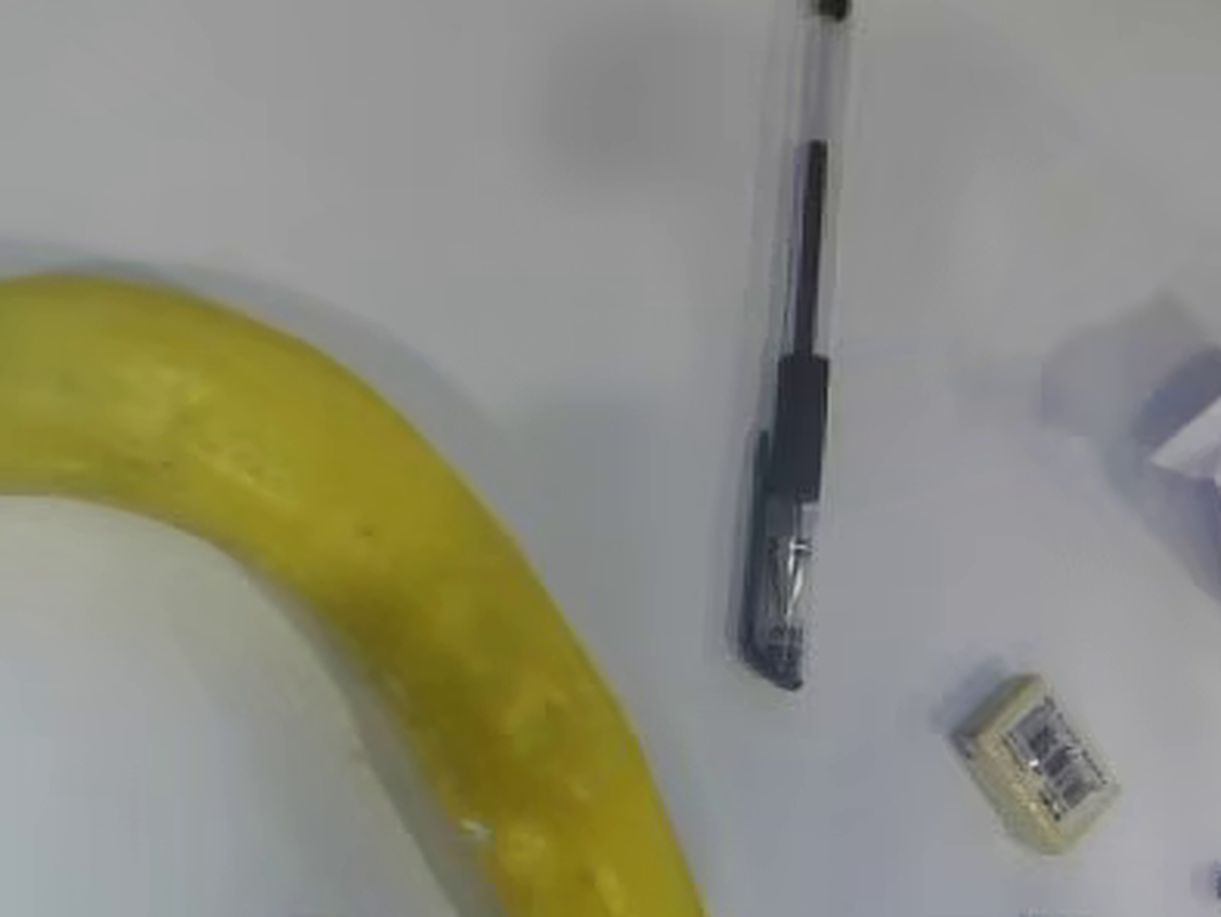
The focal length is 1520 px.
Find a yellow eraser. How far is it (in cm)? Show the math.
Location: (1049, 779)
Endpoints: (987, 705), (1087, 831)
Apparent span = sqrt((1087 - 987)^2 + (831 - 705)^2) = 161 px
True span: about 3.4 cm
Depth = focal length * true span / apparent span = 1520 * 3.4 / 161 = 32.1 cm
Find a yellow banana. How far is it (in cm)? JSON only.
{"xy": [153, 404], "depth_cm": 23.2}
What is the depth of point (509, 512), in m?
0.29
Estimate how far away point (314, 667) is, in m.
0.27
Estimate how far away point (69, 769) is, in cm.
25.7
